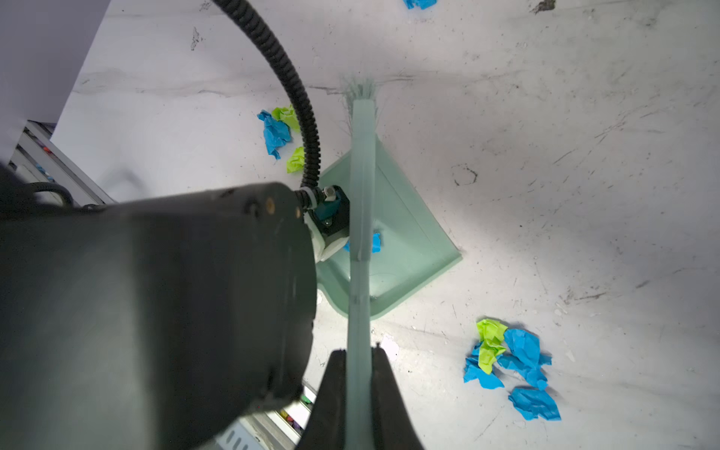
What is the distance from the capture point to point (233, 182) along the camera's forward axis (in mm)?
310

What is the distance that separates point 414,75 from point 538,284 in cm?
22.2

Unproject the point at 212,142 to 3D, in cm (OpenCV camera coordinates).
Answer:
(-18.0, -8.9, 31.9)

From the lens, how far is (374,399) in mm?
71

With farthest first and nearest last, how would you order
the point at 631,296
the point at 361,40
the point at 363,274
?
the point at 361,40 → the point at 631,296 → the point at 363,274

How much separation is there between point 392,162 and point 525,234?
0.458 feet

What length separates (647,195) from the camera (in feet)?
0.695

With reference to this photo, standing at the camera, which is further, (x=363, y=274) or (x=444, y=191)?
(x=444, y=191)

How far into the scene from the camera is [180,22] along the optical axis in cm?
33.9

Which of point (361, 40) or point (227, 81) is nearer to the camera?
point (361, 40)

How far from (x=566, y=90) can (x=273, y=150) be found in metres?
0.293

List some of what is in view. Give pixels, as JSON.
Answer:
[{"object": "matching brush", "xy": [360, 187]}]

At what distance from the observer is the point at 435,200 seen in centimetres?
25.3

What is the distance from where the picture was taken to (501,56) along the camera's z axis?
0.794ft

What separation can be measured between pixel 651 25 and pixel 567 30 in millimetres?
61

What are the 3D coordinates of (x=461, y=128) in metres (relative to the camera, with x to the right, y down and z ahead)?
(0.104, -0.082, 0.249)

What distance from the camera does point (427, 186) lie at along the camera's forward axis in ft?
0.836

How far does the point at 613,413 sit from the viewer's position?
213 millimetres
